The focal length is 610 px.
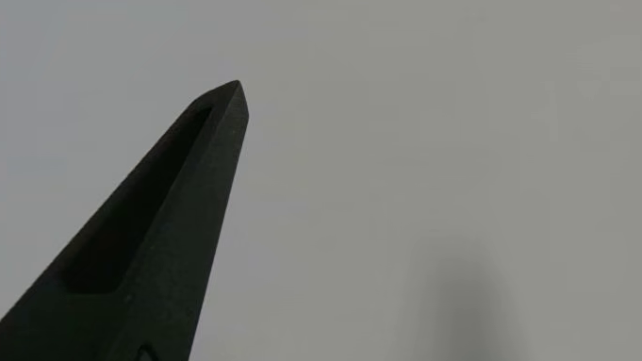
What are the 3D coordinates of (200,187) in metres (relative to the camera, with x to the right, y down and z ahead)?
(-0.020, 0.001, 0.109)

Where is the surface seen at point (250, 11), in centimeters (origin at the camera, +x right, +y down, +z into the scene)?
(-3.9, -9.6, 35.1)

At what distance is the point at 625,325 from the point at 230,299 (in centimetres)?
13.3

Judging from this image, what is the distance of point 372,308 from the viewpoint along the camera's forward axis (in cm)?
21.0

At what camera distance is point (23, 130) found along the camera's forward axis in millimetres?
299

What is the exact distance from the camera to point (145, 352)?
88 mm

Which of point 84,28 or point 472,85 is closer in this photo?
point 472,85

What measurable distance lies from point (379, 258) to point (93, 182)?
125 mm

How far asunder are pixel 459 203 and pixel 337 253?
0.170 ft

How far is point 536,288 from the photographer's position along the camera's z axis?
20.5 centimetres

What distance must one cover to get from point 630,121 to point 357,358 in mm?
162

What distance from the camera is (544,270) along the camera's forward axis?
210mm

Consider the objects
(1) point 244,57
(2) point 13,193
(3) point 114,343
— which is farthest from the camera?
(1) point 244,57

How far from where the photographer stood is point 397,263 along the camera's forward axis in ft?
0.727

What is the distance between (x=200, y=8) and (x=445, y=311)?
23.7 cm

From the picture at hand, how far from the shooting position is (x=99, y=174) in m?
0.273

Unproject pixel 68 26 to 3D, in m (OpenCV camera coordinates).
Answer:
(-0.135, -0.085, 0.356)

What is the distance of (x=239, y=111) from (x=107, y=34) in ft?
0.798

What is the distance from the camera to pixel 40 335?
0.267 feet

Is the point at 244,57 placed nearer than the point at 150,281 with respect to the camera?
No

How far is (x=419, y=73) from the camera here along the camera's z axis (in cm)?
29.7

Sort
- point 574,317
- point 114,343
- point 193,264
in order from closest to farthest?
point 114,343
point 193,264
point 574,317
